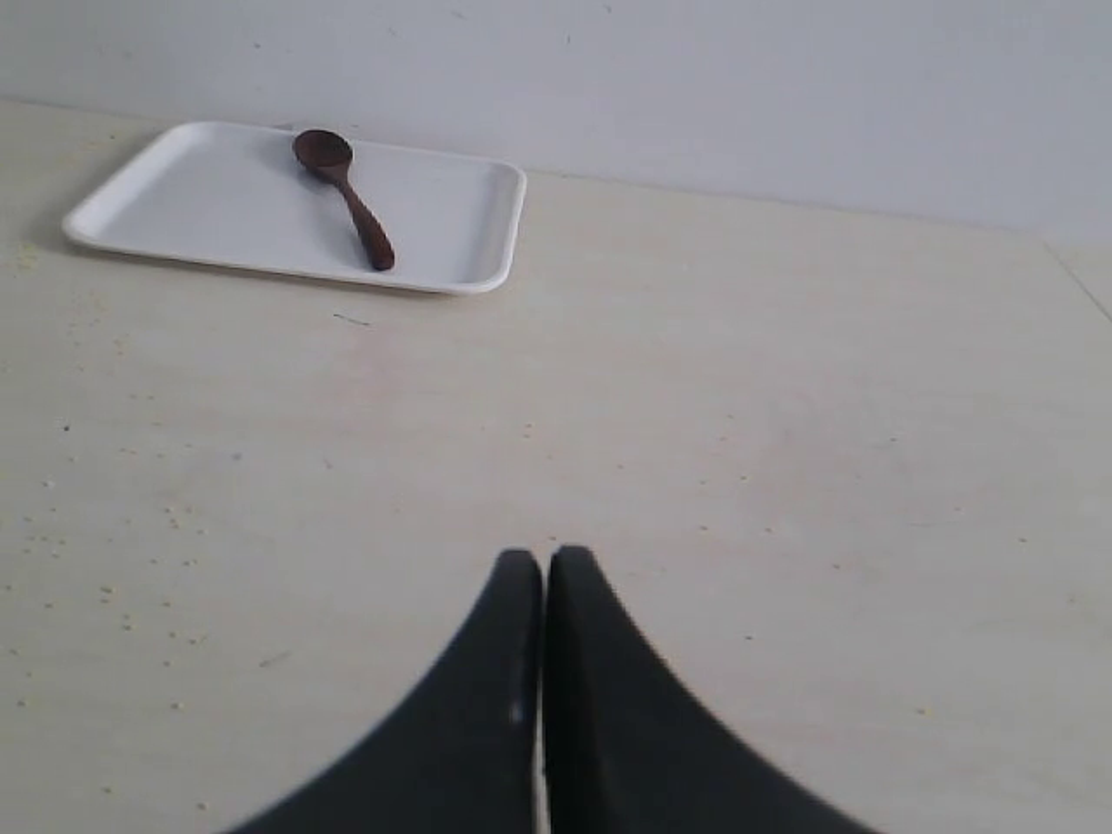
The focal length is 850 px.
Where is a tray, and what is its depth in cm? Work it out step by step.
Position in the image: (191, 209)
Opposite edges: (111, 178), (517, 231)
Apparent size = √((517 − 111)² + (231 − 178)²) = 409 px
Physical size ≈ 26.2 cm
Depth = focal length × physical size / apparent size = 850 × 26.2 / 409 = 54.4 cm
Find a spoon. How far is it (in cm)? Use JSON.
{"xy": [343, 193], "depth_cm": 57.4}
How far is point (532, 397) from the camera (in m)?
0.437
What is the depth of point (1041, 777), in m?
0.298
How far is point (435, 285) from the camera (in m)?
0.497
